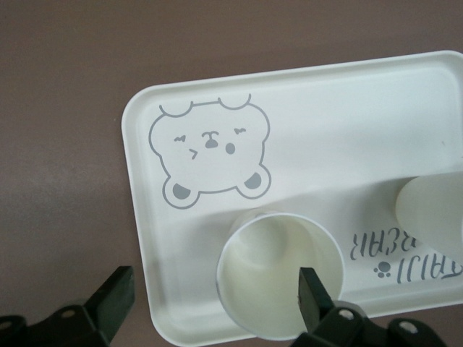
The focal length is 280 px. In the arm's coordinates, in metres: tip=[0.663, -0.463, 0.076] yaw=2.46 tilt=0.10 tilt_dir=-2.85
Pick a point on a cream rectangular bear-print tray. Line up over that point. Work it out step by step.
Cream rectangular bear-print tray: at (322, 144)
Spot straight below the gripper: (216, 282)
Error right in the picture ≈ 0.095 m
Error up in the picture ≈ 0.088 m
Picture right, in the arm's axes = (cos(yaw), sin(yaw)) = (cos(2.46), sin(2.46)) = (-0.777, 0.630)
Picture up, in the arm's axes = (-sin(yaw), cos(yaw)) = (-0.630, -0.777)
Move = error right × picture right + error up × picture up = 0.095 × (-0.777, 0.630) + 0.088 × (-0.630, -0.777) = (-0.129, -0.009) m
Target = tip + move = (0.663, -0.463) + (-0.129, -0.009) = (0.534, -0.472) m
Distance to move = √((-0.129)² + (-0.009)²) = 0.129 m
Already lined up (within 0.02 m)? 0.129 ≥ 0.02, so no
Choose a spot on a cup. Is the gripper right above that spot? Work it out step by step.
Cup: at (270, 243)
Spot straight below the gripper: (216, 282)
Error right in the picture ≈ 0.048 m
Error up in the picture ≈ 0.001 m
Picture right, in the arm's axes = (cos(yaw), sin(yaw)) = (cos(2.46), sin(2.46)) = (-0.777, 0.630)
Picture up, in the arm's axes = (-sin(yaw), cos(yaw)) = (-0.630, -0.777)
Move = error right × picture right + error up × picture up = 0.048 × (-0.777, 0.630) + 0.001 × (-0.630, -0.777) = (-0.038, 0.029) m
Target = tip + move = (0.663, -0.463) + (-0.038, 0.029) = (0.625, -0.434) m
Distance to move = √((-0.038)² + 0.029²) = 0.048 m
Lined up (within 0.02 m)? 0.048 ≥ 0.02, so no
